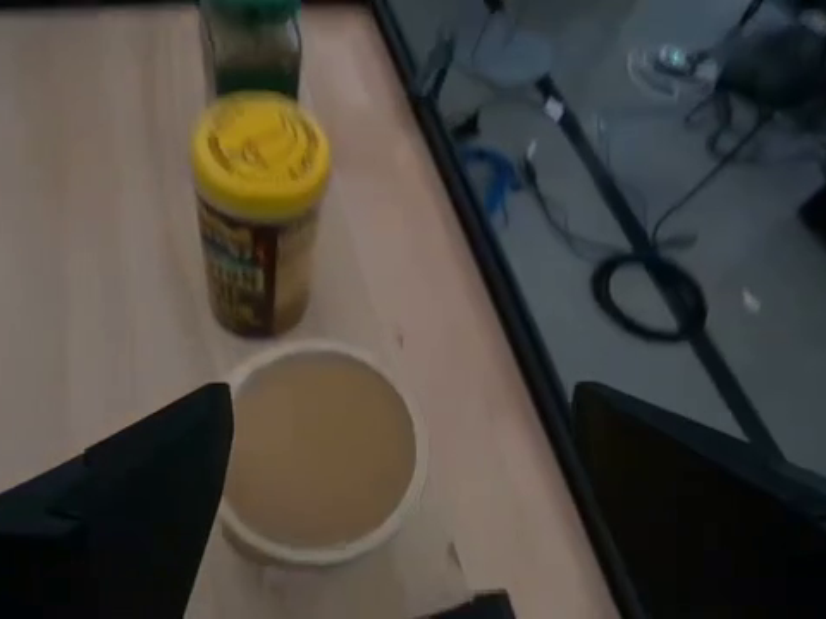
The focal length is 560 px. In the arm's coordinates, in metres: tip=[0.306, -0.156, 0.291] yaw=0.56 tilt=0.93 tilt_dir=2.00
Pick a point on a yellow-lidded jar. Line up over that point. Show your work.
Yellow-lidded jar: at (260, 138)
Spot straight below the gripper: (289, 582)
Offset right in the image ~ -0.036 m
Offset up in the image ~ 0.114 m
Image right, in the arm's axes = (cos(yaw), sin(yaw)) = (cos(0.56), sin(0.56)) = (0.847, 0.531)
Image up, in the arm's axes = (-sin(yaw), cos(yaw)) = (-0.531, 0.847)
Move = offset right * image right + offset up * image up = -0.036 * (0.847, 0.531) + 0.114 * (-0.531, 0.847) = (-0.091, 0.077) m
Target = tip + move = (0.306, -0.156) + (-0.091, 0.077) = (0.215, -0.079) m
Distance to move = sqrt((-0.091)**2 + 0.077**2) = 0.119 m
Already lined up (within 0.02 m)? 0.119 >= 0.02, so no
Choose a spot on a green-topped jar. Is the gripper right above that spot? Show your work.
Green-topped jar: at (248, 26)
Spot straight below the gripper: (289, 582)
Offset right in the image ~ -0.048 m
Offset up in the image ~ 0.194 m
Image right, in the arm's axes = (cos(yaw), sin(yaw)) = (cos(0.56), sin(0.56)) = (0.847, 0.531)
Image up, in the arm's axes = (-sin(yaw), cos(yaw)) = (-0.531, 0.847)
Move = offset right * image right + offset up * image up = -0.048 * (0.847, 0.531) + 0.194 * (-0.531, 0.847) = (-0.144, 0.139) m
Target = tip + move = (0.306, -0.156) + (-0.144, 0.139) = (0.162, -0.017) m
Distance to move = sqrt((-0.144)**2 + 0.139**2) = 0.200 m
Lined up (within 0.02 m)? 0.200 >= 0.02, so no
